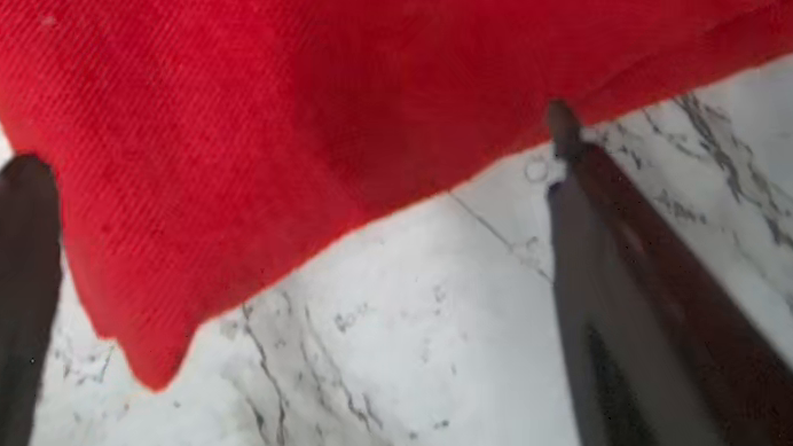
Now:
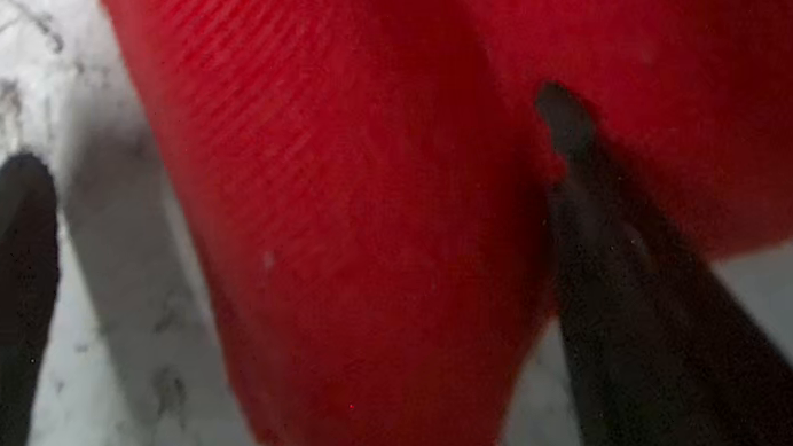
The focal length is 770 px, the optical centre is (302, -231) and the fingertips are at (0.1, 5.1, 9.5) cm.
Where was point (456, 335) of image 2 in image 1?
[188, 270]
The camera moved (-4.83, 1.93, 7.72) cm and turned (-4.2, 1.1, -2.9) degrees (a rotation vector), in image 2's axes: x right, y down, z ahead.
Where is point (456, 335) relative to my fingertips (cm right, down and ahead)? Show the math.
In image 1: (188, 270)
Lens distortion: small
Without the rotation = (188, 270) rotated by (4.2, -1.1, 2.9) degrees = (155, 188)
Parallax in x = 155 - 456 = -301 px
Pixels from centre = 155 - 302 = -147 px
Depth = (focal length × move right - pixels from centre × move ahead) / parallax = (770 × (-4.83) - (-147) × 7.72) / (-301) = (-3719.1 - (-1134.84)) / (-301) = -2584.26 / (-301) = 8.6 cm
Right of the camera ≈ 1.7 cm
Down from the camera ≈ 5.9 cm
From the fingertips = (right, down, depth) - fingertips = (1.7, 5.9, 8.6) - (0.1, 5.1, 9.5) = (1.6, 0.8, -0.9) cm
Between the fingers? yes
